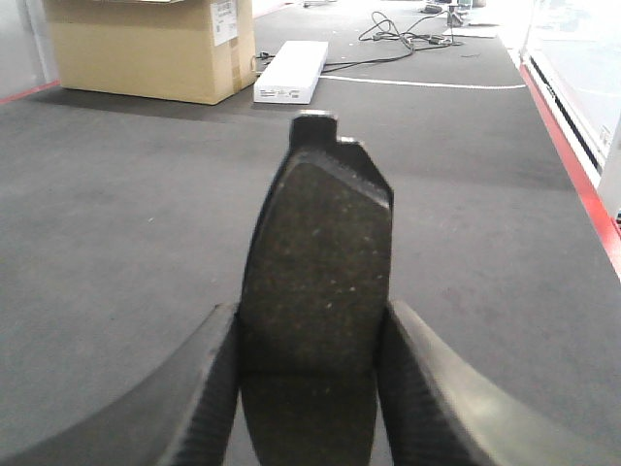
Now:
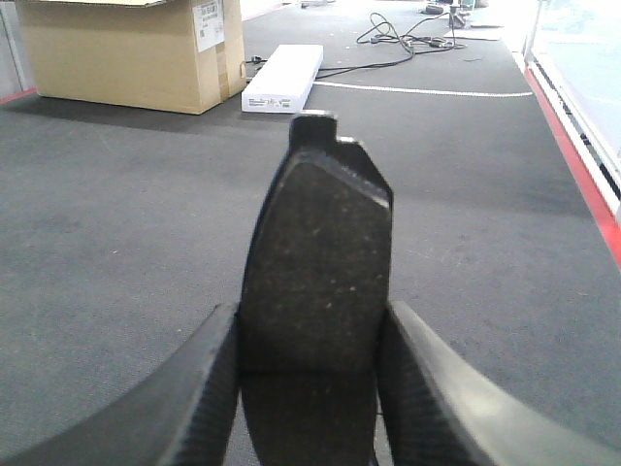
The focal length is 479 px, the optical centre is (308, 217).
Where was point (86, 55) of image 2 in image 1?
[109, 49]
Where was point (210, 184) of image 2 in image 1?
[229, 165]
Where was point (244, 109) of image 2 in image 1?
[255, 99]
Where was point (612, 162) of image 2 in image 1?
[596, 144]
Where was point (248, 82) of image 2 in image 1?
[259, 75]
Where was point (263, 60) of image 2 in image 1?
[271, 56]
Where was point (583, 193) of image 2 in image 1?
[569, 172]
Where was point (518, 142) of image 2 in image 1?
[511, 128]
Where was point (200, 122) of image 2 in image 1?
[215, 111]
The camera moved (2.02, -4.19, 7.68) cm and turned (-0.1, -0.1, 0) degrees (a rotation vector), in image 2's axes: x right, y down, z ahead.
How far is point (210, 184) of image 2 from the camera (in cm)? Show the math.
In image 1: (229, 165)
Lens distortion: small
With the camera's turn undone = (229, 165) rotated by (0.1, 0.1, 0) degrees = (230, 164)
Disparity in x = 230 - 210 = 20 px
Pixels from centre = 230 - 308 = -78 px
Depth = (focal length * move right - pixels from centre * move ahead) / disparity = (479 * 2.02 - (-78) * 7.68) / 20 = (967.58 - (-599.04)) / 20 = 1566.62 / 20 = 78.3 cm
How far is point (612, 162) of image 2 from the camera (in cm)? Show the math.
In image 1: (596, 144)
Lens distortion: small
With the camera's turn undone = (596, 144) rotated by (0.1, 0.1, 0) degrees = (597, 143)
Disparity in y = 143 - 162 = -19 px
Pixels from centre = 143 - 217 = -74 px
Depth = (focal length * move down - pixels from centre * move ahead) / disparity = (479 * (-4.19) - (-74) * 7.68) / (-19) = (-2007.01 - (-568.32)) / (-19) = -1438.69 / (-19) = 75.7 cm
